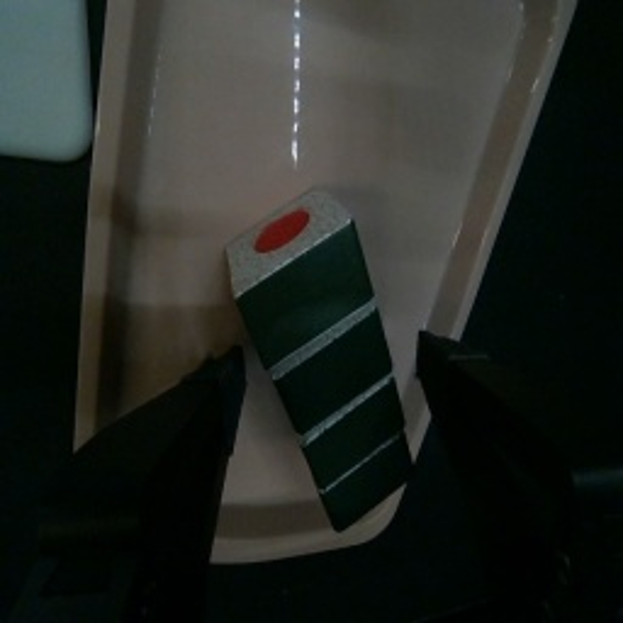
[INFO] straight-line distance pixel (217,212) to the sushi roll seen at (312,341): 51 mm
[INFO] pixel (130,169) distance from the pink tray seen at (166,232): 19 mm
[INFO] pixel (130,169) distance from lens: 120 mm
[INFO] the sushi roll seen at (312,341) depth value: 112 mm
